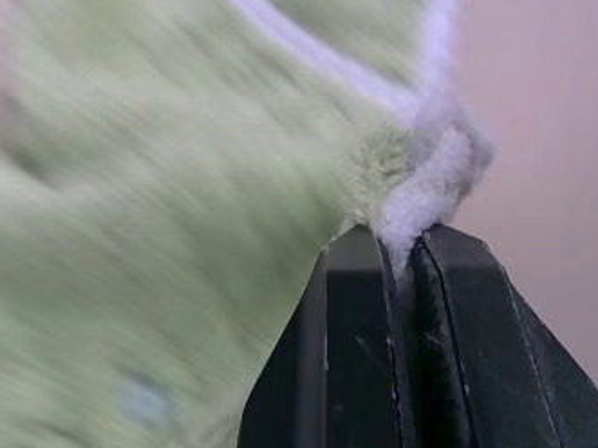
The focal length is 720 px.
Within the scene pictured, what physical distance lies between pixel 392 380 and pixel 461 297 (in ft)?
0.045

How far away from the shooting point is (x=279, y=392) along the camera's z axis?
0.218ft

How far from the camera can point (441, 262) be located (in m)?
0.078

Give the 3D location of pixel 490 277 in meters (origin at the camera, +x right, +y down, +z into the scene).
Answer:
(0.020, 0.006, 0.075)

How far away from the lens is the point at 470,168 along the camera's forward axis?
0.097 metres

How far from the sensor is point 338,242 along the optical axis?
0.083m

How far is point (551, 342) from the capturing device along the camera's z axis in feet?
0.228

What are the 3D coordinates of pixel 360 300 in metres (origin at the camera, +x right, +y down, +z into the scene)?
(0.006, 0.008, 0.072)

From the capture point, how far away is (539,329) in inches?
2.77

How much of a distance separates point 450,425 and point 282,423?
0.015m

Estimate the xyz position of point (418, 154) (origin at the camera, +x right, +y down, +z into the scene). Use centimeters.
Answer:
(1.6, -1.0, 9.6)

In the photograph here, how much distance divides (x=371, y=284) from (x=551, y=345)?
0.019m

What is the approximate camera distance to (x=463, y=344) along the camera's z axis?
0.068 metres

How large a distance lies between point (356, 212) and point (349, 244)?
1.1 cm

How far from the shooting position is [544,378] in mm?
66

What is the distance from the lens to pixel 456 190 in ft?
0.308
